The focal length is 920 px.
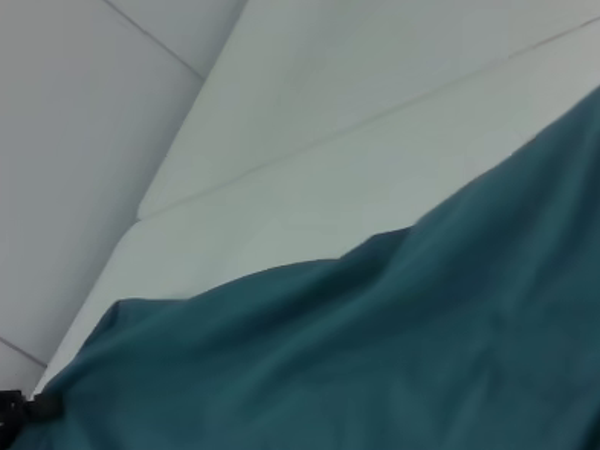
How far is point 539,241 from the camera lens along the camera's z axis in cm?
41.8

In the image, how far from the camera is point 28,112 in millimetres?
1004

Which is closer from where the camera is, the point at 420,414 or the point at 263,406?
the point at 420,414

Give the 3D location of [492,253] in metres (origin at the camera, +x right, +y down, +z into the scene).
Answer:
(0.089, 0.014, 0.437)

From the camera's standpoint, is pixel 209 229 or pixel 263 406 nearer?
pixel 263 406

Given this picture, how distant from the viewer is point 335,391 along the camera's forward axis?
1.561ft

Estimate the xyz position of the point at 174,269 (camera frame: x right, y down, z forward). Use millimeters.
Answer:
(-112, 40, 819)

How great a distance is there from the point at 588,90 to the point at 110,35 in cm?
71.0

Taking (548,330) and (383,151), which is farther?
(383,151)

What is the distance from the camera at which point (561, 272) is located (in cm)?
40.1

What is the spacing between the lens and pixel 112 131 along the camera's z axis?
105.9 centimetres

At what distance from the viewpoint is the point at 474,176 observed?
51.4 centimetres

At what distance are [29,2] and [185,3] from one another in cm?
19.6

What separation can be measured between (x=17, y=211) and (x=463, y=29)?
0.558 meters

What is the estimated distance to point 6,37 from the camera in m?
0.997

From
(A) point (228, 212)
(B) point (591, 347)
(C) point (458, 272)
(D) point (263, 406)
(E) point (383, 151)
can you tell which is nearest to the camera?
(B) point (591, 347)

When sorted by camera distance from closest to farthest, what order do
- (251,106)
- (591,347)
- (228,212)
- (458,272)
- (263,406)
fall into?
(591,347) < (458,272) < (263,406) < (228,212) < (251,106)

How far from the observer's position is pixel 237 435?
1.705 feet

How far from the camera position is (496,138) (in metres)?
0.521

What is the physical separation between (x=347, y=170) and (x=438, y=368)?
0.821 feet

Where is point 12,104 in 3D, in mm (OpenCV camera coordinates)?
(-312, -131, 995)

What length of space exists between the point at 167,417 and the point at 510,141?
0.909ft

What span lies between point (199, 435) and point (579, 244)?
0.861 ft
